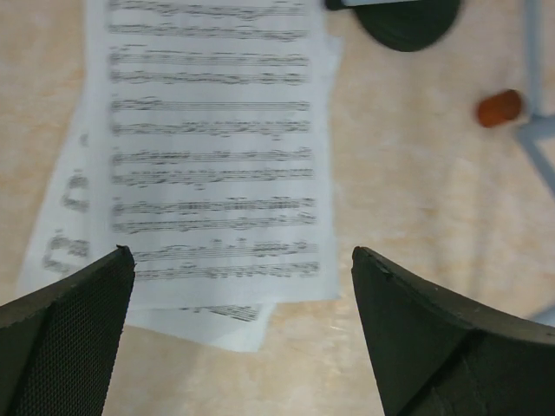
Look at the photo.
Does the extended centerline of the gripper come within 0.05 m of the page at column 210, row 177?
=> No.
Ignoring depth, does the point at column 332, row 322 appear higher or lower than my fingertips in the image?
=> Lower.
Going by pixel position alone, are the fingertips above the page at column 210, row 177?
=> No.
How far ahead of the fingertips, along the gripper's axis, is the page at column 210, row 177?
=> 15.0 cm.
